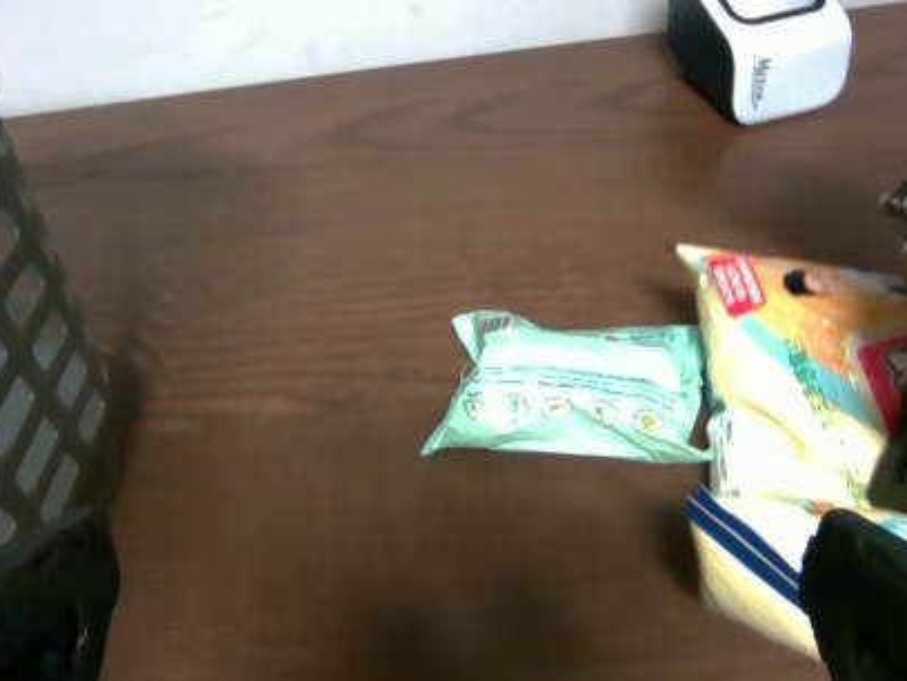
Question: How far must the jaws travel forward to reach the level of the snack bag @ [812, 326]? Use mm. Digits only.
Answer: 184

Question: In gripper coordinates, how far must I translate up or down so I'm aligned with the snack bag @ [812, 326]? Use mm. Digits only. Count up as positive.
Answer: -66

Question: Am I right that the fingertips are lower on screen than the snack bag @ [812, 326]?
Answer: yes

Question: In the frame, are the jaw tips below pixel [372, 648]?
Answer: no

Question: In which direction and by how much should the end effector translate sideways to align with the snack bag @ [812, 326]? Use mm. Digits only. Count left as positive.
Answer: -144

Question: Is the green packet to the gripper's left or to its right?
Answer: right

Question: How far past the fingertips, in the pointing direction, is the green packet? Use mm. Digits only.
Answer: 195

